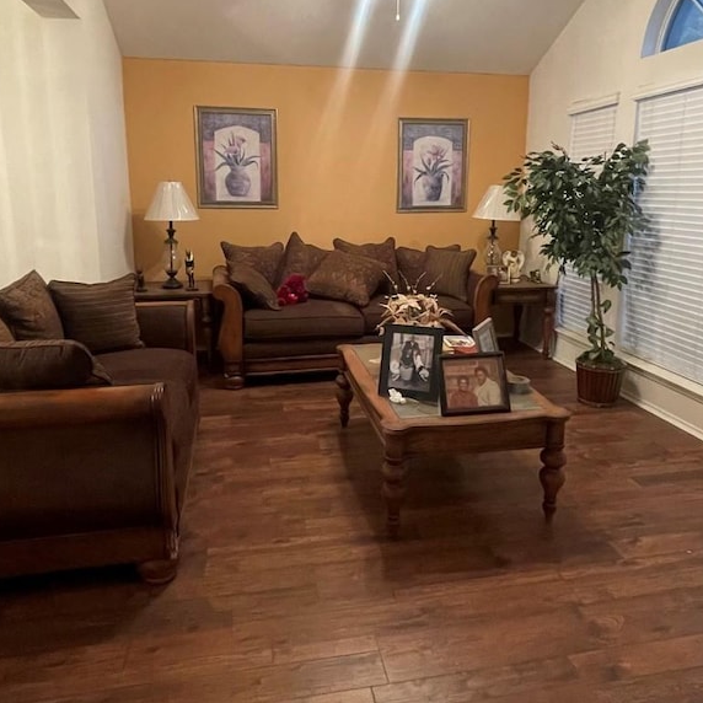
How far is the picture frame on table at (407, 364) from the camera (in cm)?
254.7
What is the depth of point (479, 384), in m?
2.406
